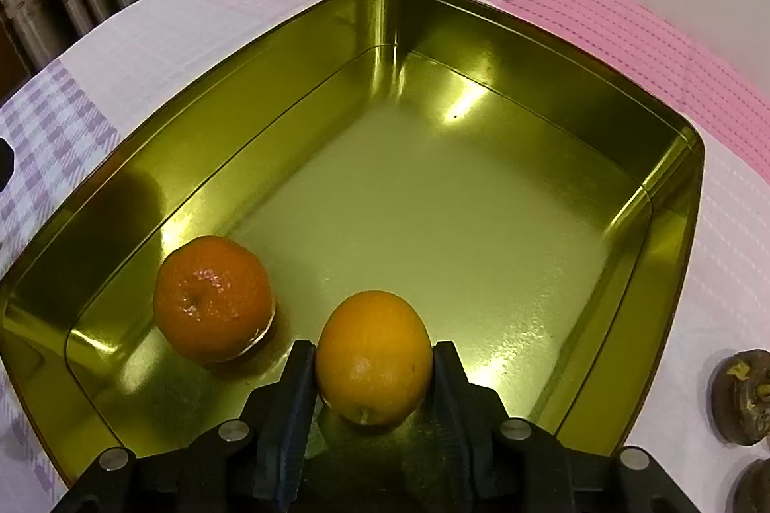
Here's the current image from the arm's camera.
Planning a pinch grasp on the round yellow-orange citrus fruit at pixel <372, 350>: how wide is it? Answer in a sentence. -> It's about 1.3 inches across.
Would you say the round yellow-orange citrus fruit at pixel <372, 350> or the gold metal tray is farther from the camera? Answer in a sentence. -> The farther one is the gold metal tray.
